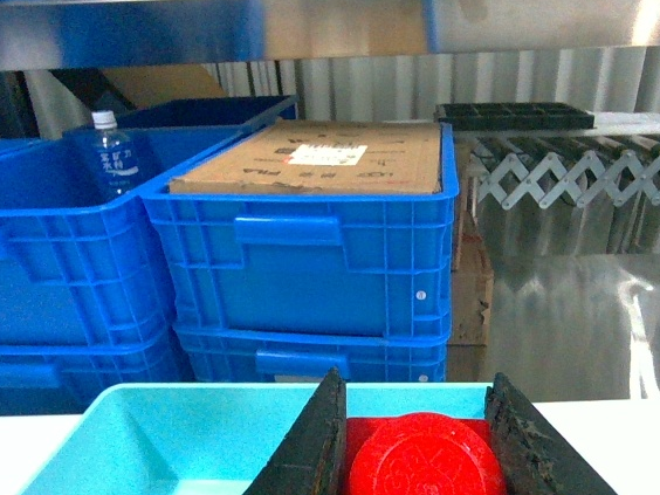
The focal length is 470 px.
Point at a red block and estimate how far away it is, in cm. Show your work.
Location: (424, 487)
Opposite edges: (346, 481), (503, 481)
Span in pixels = 503 − 346 = 157 px
Physical span ≈ 2.7 cm
Distance = focal length × physical span / span in pixels = 470 × 2.7 / 157 = 8.1 cm
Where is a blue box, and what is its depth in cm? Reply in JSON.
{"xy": [131, 439], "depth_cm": 37.8}
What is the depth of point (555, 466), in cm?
7.1
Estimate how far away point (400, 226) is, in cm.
44.4
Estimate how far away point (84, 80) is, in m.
1.210
